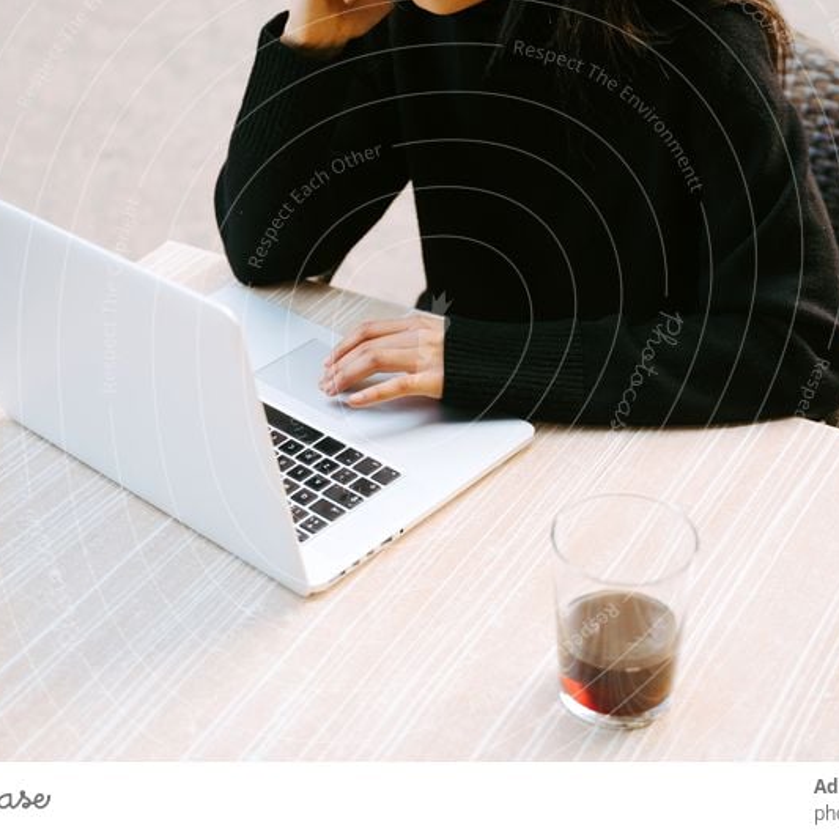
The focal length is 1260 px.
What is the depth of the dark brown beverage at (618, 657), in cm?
57.8
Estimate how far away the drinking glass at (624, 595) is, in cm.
57.8
